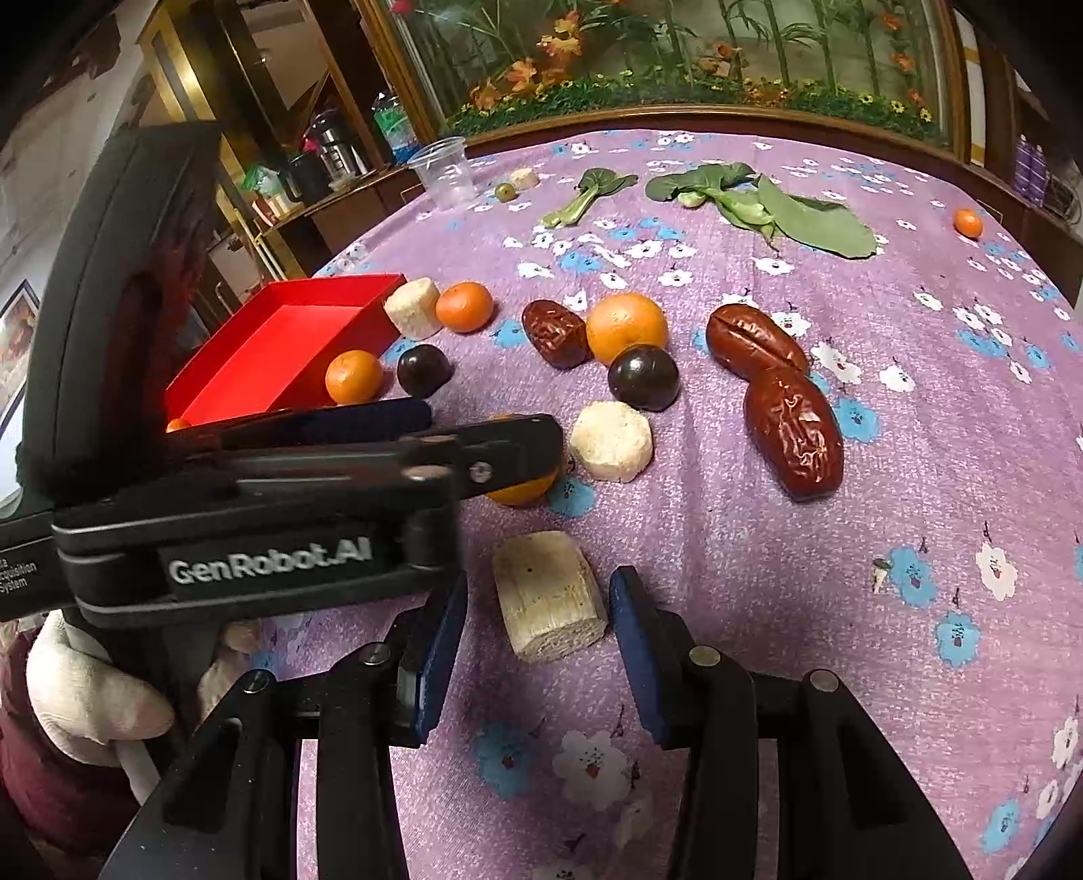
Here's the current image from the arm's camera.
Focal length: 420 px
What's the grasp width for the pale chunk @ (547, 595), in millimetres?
28 mm
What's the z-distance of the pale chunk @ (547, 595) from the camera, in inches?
4.3 in
